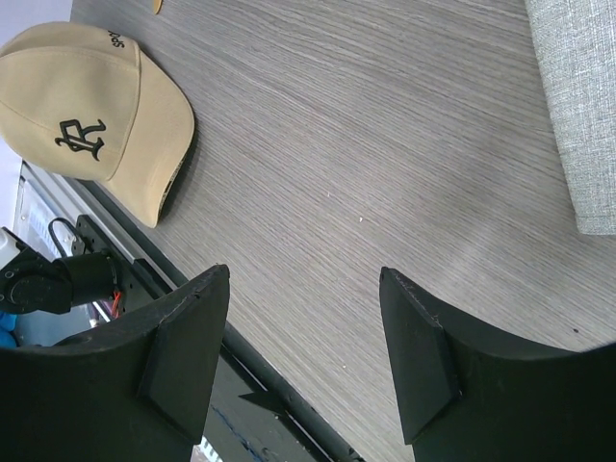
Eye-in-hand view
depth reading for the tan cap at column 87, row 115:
0.37 metres.
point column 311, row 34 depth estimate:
0.30 metres.
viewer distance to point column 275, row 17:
0.32 metres.
